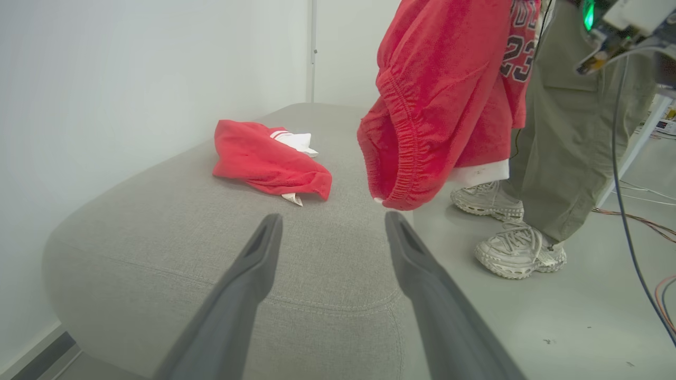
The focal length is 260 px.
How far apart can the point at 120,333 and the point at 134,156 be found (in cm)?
43.4

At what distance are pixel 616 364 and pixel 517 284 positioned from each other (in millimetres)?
270

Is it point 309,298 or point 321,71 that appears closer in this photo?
point 309,298

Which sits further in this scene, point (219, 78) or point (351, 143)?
point (219, 78)

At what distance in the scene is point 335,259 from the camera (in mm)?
311

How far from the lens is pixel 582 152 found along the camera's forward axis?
0.563 metres

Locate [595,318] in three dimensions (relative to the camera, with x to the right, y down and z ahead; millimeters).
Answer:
(690, 317, 663)

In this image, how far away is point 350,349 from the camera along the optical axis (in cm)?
27.2

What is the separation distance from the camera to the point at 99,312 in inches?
12.72

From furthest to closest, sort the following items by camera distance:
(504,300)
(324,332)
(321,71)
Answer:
(321,71), (504,300), (324,332)

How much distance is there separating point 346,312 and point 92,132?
608 mm

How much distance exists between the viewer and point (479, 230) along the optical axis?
98.6 cm

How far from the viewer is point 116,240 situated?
1.061ft

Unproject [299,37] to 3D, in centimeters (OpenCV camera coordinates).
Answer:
(-21.2, -81.2, 123.8)

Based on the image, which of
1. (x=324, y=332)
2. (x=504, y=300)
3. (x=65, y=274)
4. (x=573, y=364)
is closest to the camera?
(x=324, y=332)

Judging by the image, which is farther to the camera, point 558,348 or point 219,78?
point 219,78

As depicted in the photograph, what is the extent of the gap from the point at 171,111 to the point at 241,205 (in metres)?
0.487

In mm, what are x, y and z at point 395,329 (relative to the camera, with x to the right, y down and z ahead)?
(60, 142, 286)

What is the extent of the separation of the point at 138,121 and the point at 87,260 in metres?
0.404

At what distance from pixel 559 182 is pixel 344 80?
117.8 centimetres

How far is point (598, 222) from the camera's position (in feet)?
3.609

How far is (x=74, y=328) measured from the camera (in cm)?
36.5

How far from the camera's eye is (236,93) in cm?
90.0
